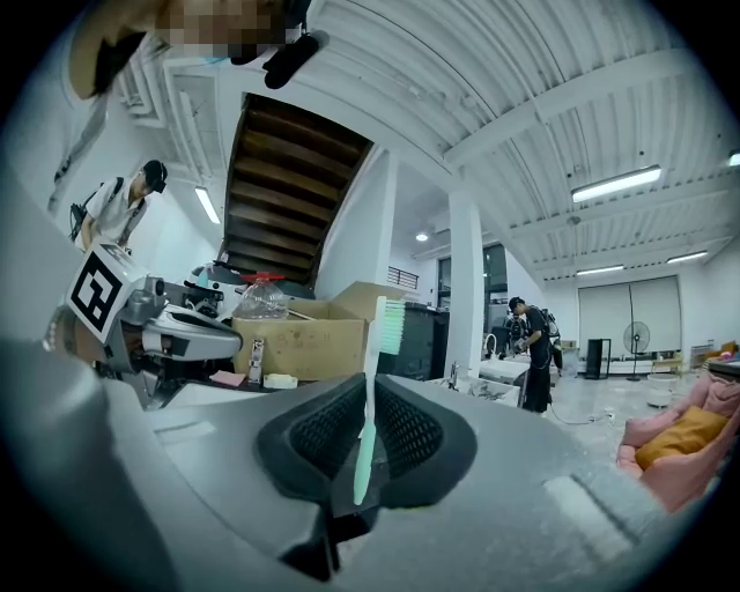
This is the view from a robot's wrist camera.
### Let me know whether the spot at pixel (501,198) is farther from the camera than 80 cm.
yes

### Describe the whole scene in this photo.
A wide fisheye view shows a bright white indoor workspace with a dark staircase, a ribbed ceiling and strip lights. A gripper is in the foreground, with a cardboard box and some equipment behind it. People are working on the left and further back, and a pink seat with a yellow cushion is on the right.

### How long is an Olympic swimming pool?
An Olympic swimming pool is 50 metres long.

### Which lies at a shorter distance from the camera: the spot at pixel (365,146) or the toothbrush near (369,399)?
the toothbrush near (369,399)

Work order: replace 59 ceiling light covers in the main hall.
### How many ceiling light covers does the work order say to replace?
59 light covers

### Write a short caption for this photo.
Gripper at work in a bright white workshop

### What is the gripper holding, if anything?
A green and white toothbrush

